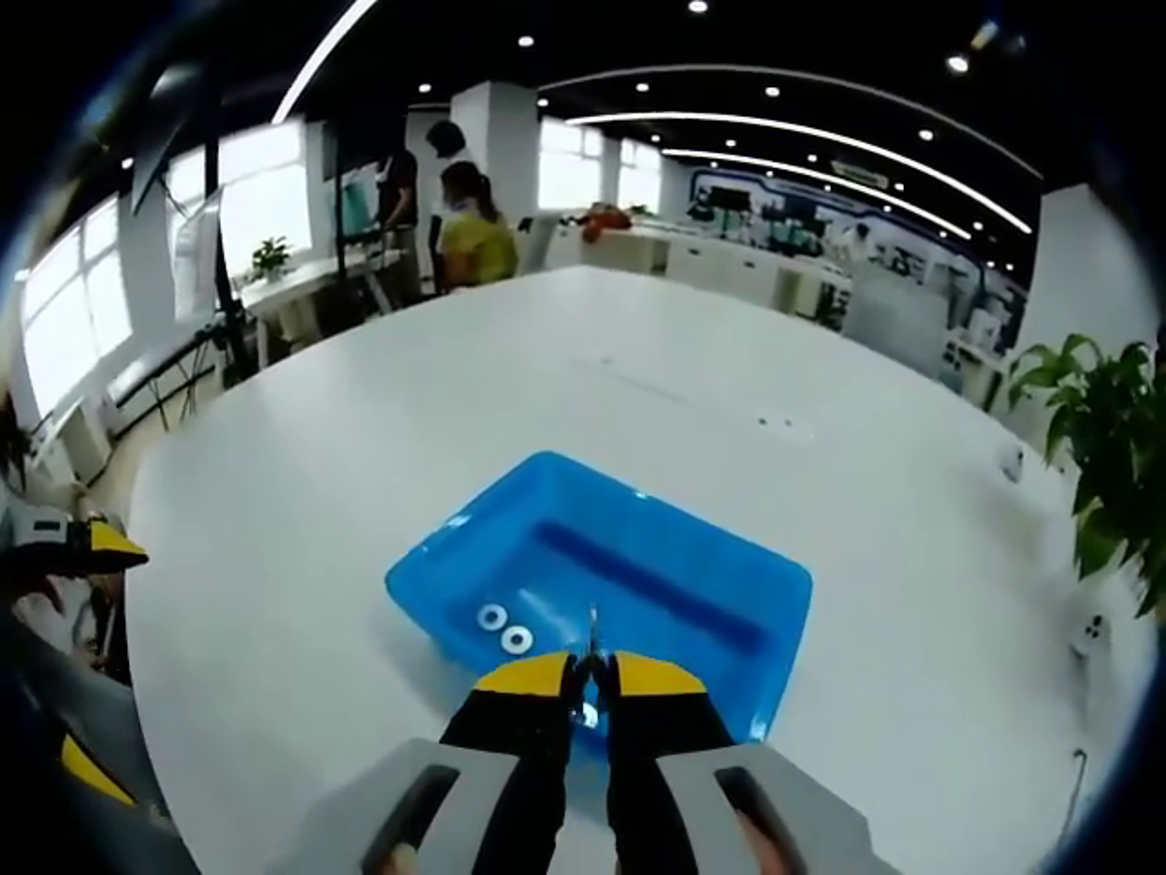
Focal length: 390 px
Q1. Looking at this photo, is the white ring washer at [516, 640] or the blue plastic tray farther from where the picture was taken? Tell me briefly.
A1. The blue plastic tray is farther.

